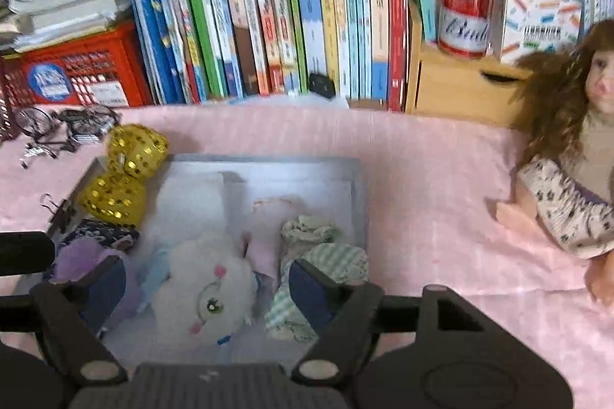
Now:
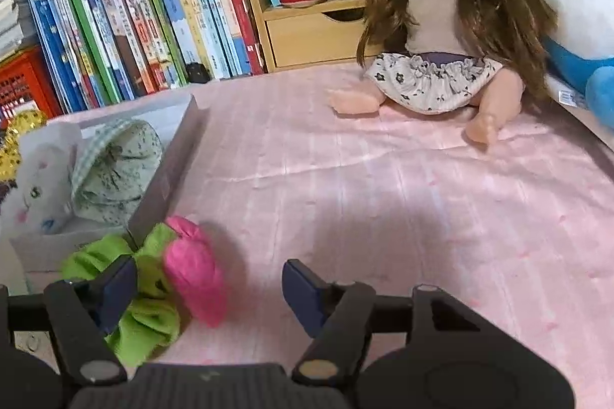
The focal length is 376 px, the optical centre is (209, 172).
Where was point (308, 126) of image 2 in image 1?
[470, 230]
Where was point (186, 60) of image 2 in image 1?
[310, 67]
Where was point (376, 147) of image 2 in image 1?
[528, 280]
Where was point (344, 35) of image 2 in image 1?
[492, 98]
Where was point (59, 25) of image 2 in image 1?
[164, 2]
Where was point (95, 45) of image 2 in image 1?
[206, 31]
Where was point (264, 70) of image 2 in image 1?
[402, 108]
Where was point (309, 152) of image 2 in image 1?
[477, 273]
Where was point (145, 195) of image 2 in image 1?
hidden
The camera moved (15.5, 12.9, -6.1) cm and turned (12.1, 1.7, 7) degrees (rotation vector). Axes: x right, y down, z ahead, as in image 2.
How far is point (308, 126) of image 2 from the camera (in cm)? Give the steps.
Match in image 1: (470, 230)
Lens distortion: too large to triangulate
Depth by eye ≈ 34.5 cm
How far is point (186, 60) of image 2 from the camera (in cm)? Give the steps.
Match in image 1: (310, 67)
Lens distortion: too large to triangulate
Depth by eye ≈ 59.0 cm
